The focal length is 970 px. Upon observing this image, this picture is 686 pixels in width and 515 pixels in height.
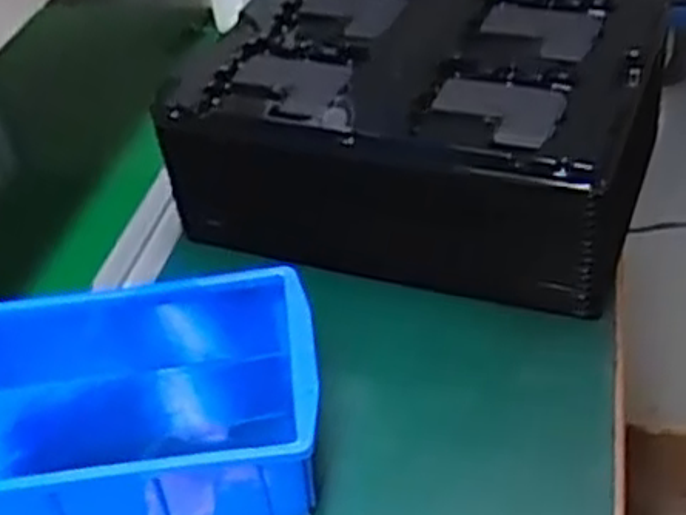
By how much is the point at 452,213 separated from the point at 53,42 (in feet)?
1.789

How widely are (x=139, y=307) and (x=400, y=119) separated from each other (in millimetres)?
185

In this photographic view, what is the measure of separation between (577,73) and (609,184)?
4.54 inches

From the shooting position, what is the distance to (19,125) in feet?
3.387

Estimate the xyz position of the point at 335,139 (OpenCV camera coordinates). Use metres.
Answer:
(-0.004, -0.070, 0.577)

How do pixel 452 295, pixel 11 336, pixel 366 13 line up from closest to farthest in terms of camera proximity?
pixel 11 336 → pixel 452 295 → pixel 366 13

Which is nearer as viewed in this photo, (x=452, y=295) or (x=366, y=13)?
(x=452, y=295)

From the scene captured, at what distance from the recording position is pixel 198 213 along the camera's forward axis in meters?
0.644

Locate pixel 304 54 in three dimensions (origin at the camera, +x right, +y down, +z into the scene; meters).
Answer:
(-0.026, -0.138, 0.664)

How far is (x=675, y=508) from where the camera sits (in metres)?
1.060

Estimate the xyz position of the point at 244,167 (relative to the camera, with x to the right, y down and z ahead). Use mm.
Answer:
(-61, -56, 606)

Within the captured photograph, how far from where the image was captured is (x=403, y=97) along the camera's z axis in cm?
59.1

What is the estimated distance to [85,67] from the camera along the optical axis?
0.955m

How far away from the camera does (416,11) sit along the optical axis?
67.0cm

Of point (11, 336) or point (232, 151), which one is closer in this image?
point (11, 336)

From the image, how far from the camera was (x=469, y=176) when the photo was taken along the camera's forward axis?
0.539 meters

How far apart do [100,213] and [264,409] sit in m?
0.562

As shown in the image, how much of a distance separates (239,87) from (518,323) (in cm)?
23.6

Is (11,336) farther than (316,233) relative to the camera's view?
No

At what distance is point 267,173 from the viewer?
1.978 ft

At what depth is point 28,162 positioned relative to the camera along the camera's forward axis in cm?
105.5

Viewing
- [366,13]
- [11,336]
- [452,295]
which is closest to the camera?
[11,336]

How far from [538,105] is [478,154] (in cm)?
6.3
